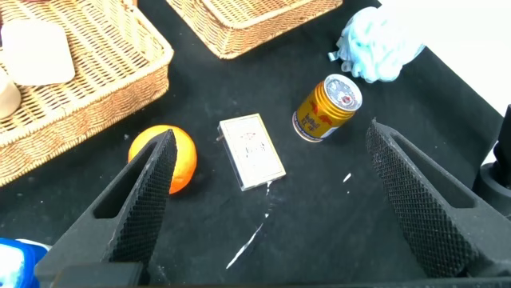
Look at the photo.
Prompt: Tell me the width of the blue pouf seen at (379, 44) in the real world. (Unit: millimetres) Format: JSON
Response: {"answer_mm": 131}

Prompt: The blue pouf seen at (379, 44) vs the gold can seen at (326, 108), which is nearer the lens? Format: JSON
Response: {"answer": "gold can"}

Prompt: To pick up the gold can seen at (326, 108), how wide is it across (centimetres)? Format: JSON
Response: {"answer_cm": 6.1}

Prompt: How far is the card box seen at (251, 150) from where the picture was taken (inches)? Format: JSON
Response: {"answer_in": 13.6}

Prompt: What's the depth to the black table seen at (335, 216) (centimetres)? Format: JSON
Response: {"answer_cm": 36.2}

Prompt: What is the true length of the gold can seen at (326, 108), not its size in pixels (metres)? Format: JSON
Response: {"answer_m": 0.107}

